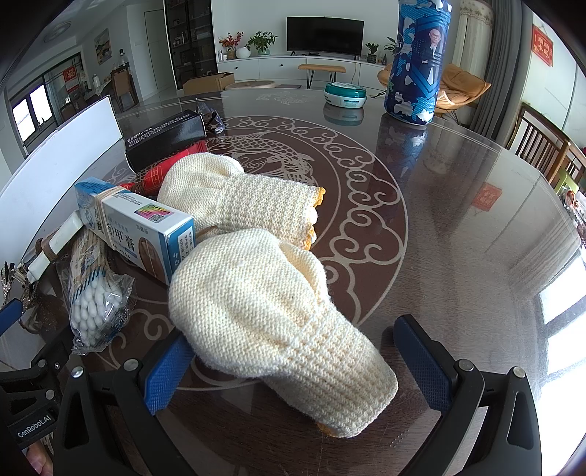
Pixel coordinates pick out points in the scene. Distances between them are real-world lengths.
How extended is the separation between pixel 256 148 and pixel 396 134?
187 millimetres

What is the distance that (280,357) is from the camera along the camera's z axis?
0.226 ft

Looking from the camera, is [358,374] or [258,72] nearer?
[358,374]

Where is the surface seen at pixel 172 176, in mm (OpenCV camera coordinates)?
(-80, -48, 123)

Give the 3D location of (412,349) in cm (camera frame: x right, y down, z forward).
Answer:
(5.2, 4.4, 8.5)

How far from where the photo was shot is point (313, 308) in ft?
0.255

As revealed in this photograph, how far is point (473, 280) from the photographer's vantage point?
0.126 meters

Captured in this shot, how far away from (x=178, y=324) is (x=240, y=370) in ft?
0.087

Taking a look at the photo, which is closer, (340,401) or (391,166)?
(340,401)

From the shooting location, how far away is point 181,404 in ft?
0.278

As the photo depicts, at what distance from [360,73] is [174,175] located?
265.8cm

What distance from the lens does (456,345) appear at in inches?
3.96

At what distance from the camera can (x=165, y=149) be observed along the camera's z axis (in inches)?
8.48

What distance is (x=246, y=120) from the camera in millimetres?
273

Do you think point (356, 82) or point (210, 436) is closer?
point (210, 436)

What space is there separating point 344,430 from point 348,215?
0.136 m

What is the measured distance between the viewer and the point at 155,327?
0.358 feet

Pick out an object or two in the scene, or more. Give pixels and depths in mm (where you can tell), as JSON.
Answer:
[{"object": "container wall", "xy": [62, 147]}, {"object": "tall blue can", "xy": [414, 62]}, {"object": "cream knitted glove", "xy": [275, 322], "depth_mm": 71}, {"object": "teal round tin", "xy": [346, 93], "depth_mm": 287}, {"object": "box", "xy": [136, 227], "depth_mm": 98}]
